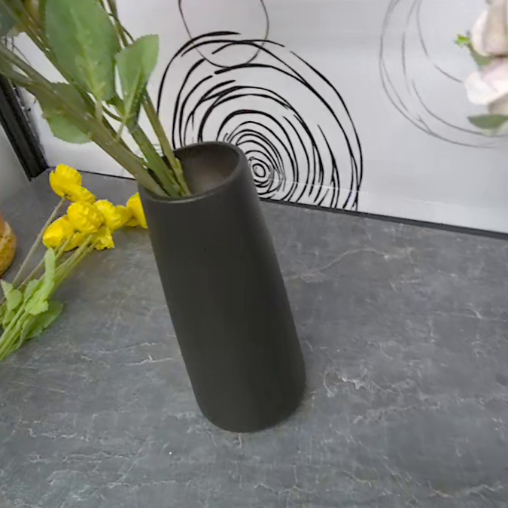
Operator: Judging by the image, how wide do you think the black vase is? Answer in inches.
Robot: 3.3 in.
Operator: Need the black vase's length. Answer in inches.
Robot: 8.5 in.
